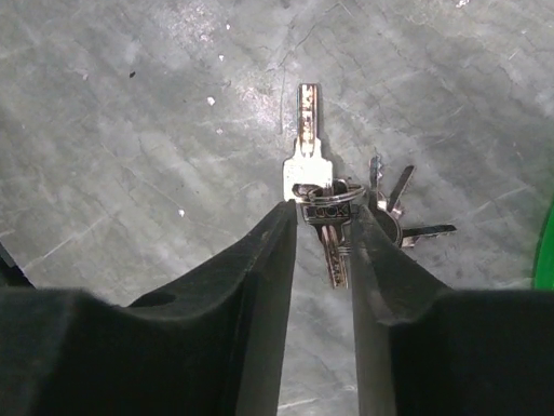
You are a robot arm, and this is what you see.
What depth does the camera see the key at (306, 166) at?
~0.159 meters
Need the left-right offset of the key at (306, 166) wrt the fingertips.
0.005 meters left
